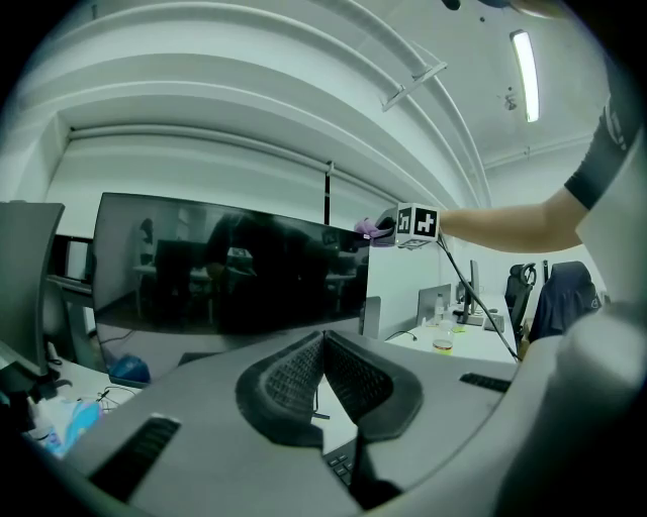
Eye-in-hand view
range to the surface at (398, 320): 1.19 m
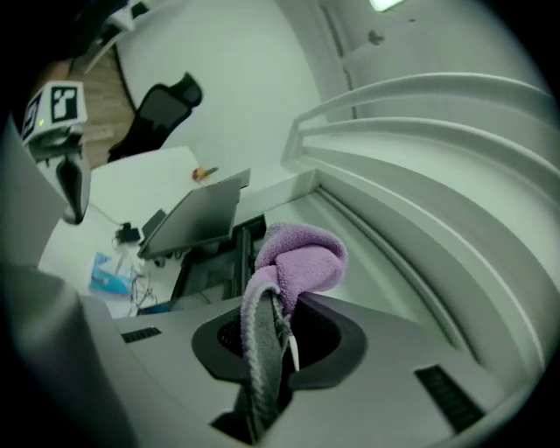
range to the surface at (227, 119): 1.45 m
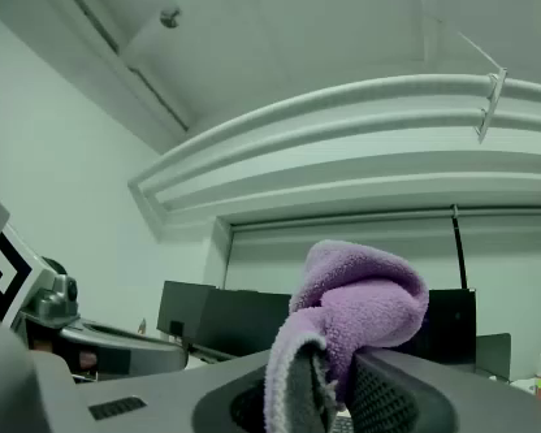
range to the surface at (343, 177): 1.31 m
